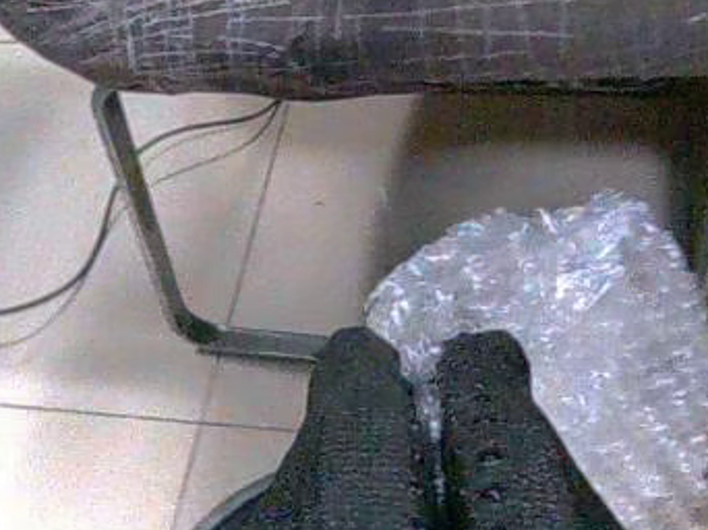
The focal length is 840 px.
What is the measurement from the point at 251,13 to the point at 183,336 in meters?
0.417

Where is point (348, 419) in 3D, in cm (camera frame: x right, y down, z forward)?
(0.0, 1.4, 7.4)

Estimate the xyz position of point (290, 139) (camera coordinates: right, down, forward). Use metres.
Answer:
(-0.073, -0.143, 0.967)

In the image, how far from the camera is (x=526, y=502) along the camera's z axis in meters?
0.064

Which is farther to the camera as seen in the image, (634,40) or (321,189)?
(321,189)

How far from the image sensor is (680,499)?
0.131 metres

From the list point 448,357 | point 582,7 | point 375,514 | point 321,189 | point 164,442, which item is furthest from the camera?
point 321,189

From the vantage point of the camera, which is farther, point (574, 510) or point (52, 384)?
point (52, 384)

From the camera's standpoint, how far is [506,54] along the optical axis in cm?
44.5

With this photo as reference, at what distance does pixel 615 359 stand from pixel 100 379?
78.5 centimetres

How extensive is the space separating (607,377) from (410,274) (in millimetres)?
33

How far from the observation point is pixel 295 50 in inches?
18.69

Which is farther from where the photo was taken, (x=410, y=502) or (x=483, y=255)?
(x=483, y=255)

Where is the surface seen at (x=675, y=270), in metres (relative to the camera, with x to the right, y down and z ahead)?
(0.050, 0.001, 0.128)

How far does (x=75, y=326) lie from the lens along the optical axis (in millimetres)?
881

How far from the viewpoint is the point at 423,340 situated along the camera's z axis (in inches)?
4.15

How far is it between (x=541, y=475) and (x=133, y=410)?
2.607 ft

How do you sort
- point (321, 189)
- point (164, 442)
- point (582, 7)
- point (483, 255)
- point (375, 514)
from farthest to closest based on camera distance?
point (321, 189) > point (164, 442) > point (582, 7) > point (483, 255) > point (375, 514)

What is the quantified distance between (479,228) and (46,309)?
0.857 m

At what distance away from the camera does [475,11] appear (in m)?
0.437

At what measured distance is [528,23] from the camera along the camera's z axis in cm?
43.2

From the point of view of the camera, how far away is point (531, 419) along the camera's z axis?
0.075 meters

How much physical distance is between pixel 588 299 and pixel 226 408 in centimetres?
71.1
